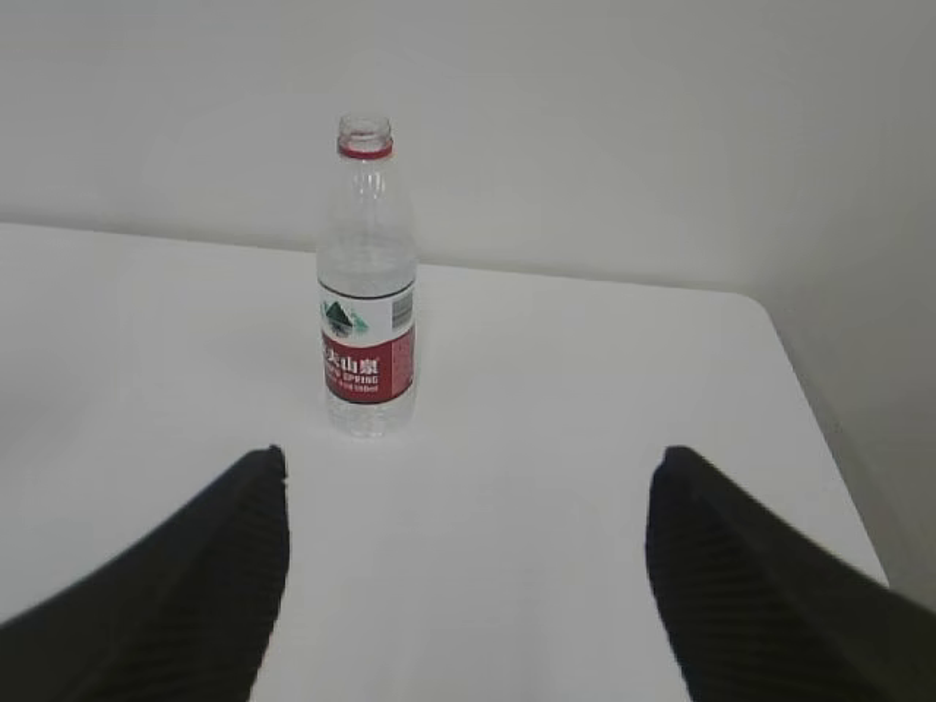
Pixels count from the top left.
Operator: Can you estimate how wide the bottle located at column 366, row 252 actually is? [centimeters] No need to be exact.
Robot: Just about 6 centimeters.
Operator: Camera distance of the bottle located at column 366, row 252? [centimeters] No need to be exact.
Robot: Estimated at 43 centimeters.
